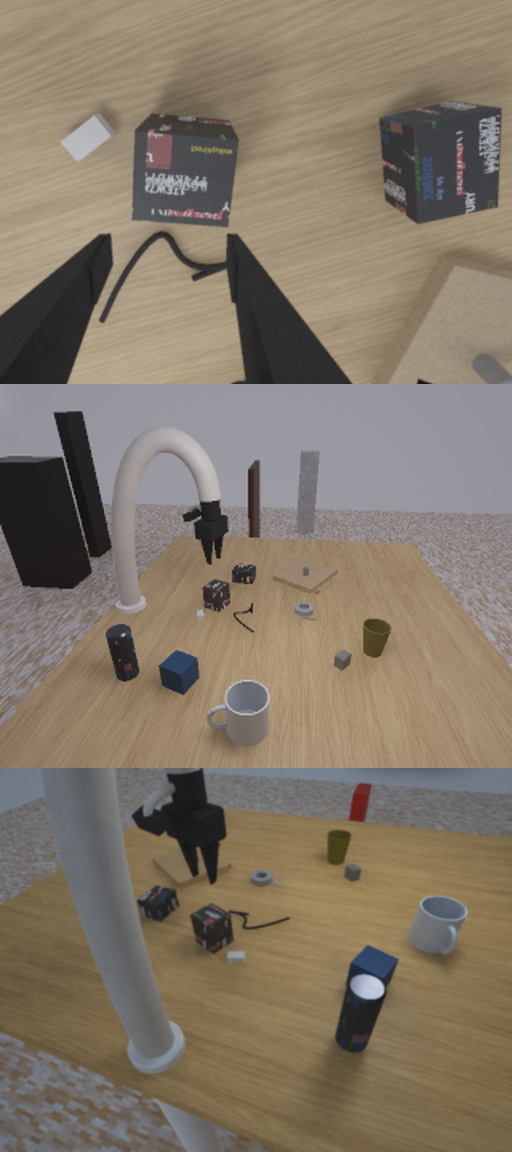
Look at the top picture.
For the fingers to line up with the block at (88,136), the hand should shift 2.9 inches to the left.
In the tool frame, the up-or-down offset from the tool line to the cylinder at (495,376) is 8.0 inches down.
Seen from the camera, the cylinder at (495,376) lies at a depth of 12.3 inches.
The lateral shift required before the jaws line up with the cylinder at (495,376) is 11.2 inches to the right.
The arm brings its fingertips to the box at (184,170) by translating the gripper 0.1 inches to the right, 0.3 inches up and 3.3 inches forward.
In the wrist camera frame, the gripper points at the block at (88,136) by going up.
